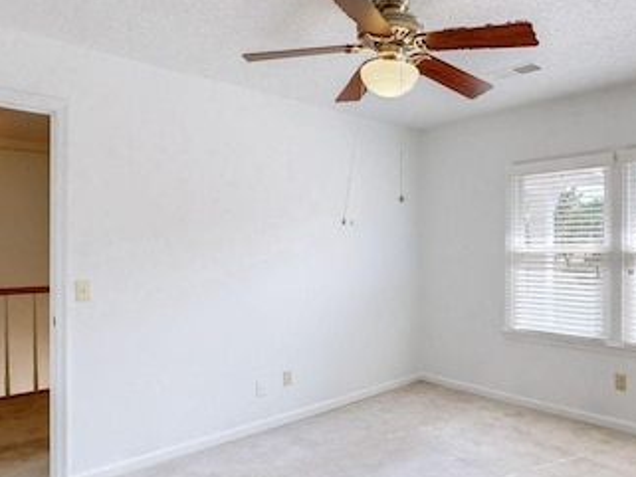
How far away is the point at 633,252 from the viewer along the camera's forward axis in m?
3.53

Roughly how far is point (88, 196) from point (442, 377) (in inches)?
132

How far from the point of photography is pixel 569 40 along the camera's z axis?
288 centimetres

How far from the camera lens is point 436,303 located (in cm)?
501

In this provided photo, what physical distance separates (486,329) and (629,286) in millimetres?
1303

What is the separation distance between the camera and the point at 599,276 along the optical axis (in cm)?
377

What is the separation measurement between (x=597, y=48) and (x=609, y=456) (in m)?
2.50

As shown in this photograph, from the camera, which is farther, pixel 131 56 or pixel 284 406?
pixel 284 406

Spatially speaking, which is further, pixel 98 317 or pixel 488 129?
pixel 488 129

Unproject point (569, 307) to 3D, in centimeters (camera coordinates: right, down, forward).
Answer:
(196, 54, 395)

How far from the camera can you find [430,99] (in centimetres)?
410

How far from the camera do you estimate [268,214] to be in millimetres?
4075

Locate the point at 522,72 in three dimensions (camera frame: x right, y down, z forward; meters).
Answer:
(1.35, -1.09, 3.41)

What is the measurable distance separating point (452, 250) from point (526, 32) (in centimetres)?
302

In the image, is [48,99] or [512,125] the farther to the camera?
[512,125]

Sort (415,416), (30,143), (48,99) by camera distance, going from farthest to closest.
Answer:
(30,143) > (415,416) > (48,99)

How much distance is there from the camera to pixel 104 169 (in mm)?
3317

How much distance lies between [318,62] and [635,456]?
3161 mm

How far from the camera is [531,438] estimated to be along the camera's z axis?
3522 millimetres

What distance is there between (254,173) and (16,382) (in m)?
4.31

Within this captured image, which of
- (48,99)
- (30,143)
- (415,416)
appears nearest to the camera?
(48,99)

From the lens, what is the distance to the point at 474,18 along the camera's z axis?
2.65 metres

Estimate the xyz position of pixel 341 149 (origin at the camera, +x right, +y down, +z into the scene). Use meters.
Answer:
(0.22, -0.75, 4.53)
